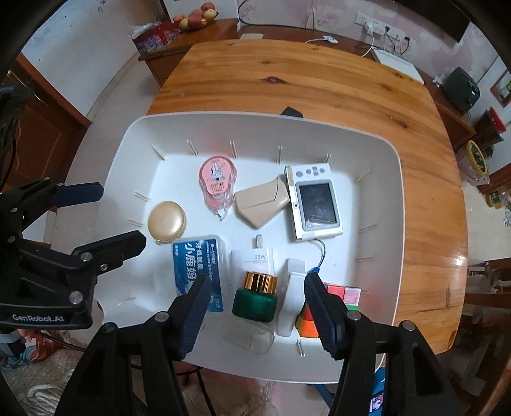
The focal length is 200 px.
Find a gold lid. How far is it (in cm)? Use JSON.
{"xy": [259, 282], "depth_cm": 17.0}
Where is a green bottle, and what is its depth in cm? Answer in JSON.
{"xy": [254, 299], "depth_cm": 15.9}
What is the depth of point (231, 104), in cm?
27.6
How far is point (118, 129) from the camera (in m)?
1.09
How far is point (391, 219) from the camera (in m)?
0.16
